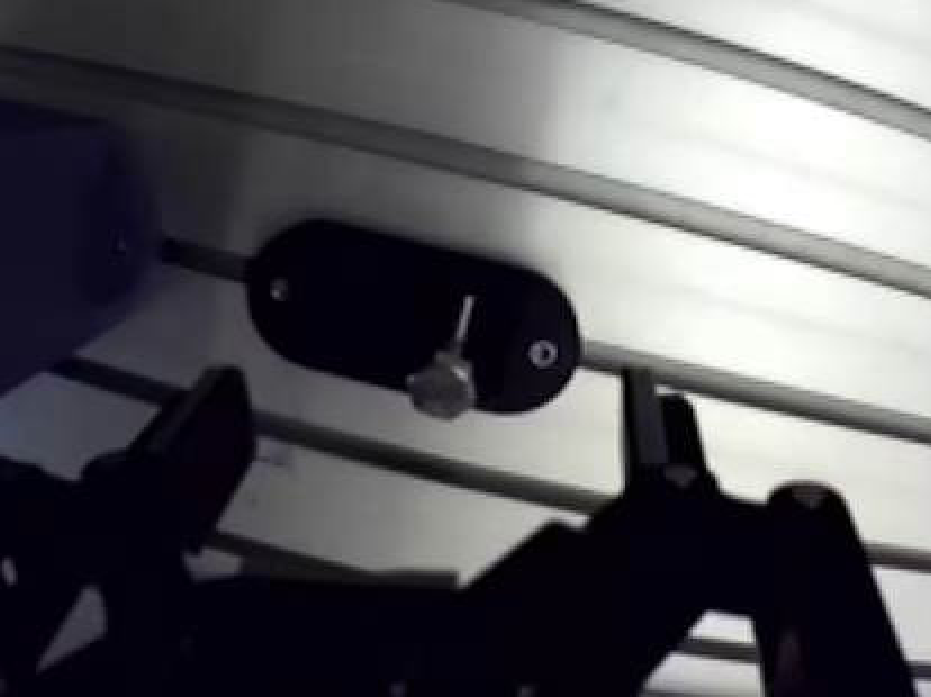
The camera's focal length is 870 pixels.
Query: how long is the black oblong holder actually, not in the image
(in centimeters) Just the number.
Result: 10.5
Query: How wide is the black oblong holder from the gripper's point of view, in centimeters? Just the number.
Result: 4.4
Query: Estimate how far from the lens the black oblong holder is. (in centimeters) Just the number.
Result: 25.0
